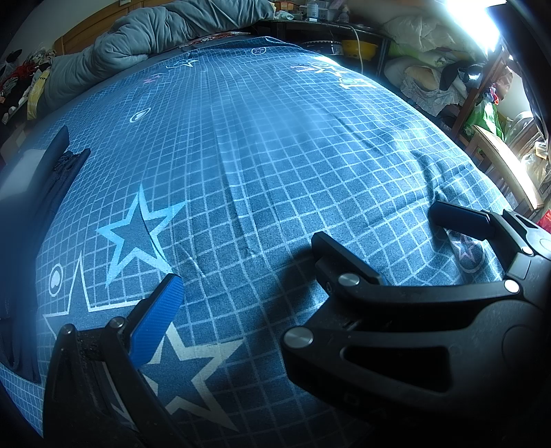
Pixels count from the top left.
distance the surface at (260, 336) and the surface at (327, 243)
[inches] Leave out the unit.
2.4
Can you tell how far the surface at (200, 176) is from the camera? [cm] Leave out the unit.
16.6
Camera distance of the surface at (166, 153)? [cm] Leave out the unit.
19.1
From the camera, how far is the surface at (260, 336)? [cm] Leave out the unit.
10.1
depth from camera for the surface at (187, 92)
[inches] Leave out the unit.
11.8
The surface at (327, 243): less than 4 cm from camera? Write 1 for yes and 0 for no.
0
